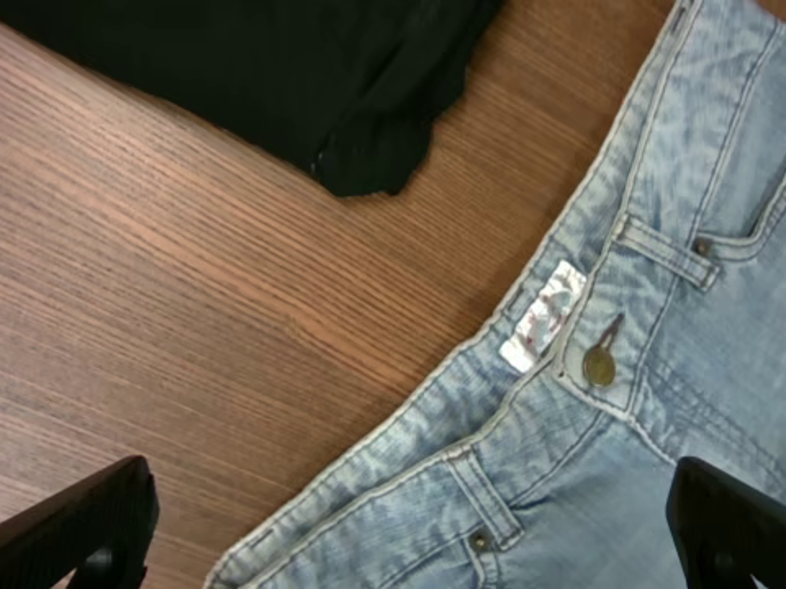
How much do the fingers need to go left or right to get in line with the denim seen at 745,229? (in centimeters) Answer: Estimate: 16 centimeters to the right.
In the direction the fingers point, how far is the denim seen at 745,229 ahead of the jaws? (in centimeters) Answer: 17 centimeters or so.
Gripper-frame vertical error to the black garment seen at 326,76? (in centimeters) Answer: You'd move 6 centimeters up.
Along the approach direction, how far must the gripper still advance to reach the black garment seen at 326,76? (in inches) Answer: 5 inches from the fingertips.
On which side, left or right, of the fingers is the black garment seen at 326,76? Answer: Hmm, left.
